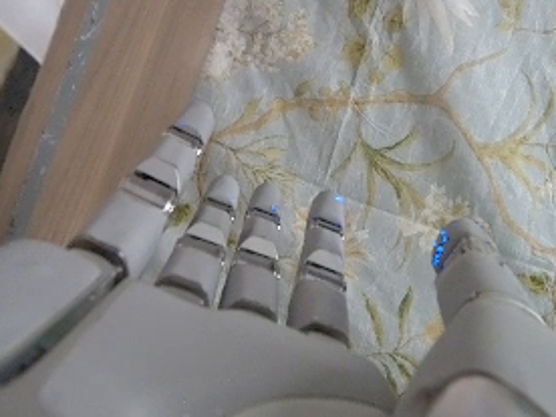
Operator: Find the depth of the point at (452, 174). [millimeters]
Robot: 521 mm.
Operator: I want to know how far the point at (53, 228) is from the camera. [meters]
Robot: 0.277 m.
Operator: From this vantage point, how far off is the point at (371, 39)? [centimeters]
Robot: 51.6 cm.
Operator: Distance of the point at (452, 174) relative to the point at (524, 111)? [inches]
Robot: 4.4 in.
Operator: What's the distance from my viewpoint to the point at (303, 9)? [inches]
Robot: 20.5 in.
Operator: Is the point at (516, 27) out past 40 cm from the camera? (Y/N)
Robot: Y.
